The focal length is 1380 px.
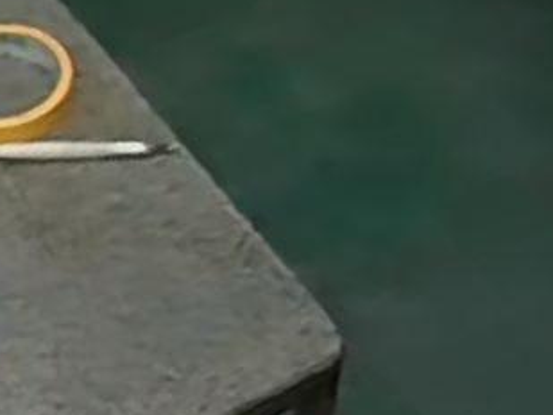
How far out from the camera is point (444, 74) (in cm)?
171.1

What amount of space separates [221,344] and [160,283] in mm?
54

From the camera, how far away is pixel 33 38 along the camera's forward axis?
864mm

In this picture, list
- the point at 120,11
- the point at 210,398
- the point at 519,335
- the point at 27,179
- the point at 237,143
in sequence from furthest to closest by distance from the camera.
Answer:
the point at 120,11 → the point at 237,143 → the point at 519,335 → the point at 27,179 → the point at 210,398

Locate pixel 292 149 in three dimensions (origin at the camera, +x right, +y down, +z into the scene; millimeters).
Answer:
(18, -67, 1595)

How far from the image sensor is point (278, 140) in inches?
63.43

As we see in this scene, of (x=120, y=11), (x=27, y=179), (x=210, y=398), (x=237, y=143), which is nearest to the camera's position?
(x=210, y=398)

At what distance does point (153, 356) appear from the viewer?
745mm

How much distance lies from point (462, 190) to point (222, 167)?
305mm

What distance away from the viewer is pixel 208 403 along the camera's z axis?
0.731m

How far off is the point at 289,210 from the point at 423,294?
0.210 metres

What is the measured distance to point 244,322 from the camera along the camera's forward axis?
0.767 m

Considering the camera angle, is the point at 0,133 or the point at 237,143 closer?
the point at 0,133

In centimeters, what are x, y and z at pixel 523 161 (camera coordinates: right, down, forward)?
(30.5, -5.8, 176.3)

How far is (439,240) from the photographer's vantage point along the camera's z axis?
58.64 inches

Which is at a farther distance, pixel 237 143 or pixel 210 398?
pixel 237 143

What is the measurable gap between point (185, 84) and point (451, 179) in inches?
17.81

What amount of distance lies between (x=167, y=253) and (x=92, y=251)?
4.3 cm

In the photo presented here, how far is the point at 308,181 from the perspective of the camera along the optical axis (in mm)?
1563

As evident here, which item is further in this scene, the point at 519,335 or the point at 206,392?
the point at 519,335

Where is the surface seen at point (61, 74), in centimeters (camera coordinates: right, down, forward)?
(-13.5, -8.4, 85.8)

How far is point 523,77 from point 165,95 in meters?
0.439

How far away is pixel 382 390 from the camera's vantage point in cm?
145.1
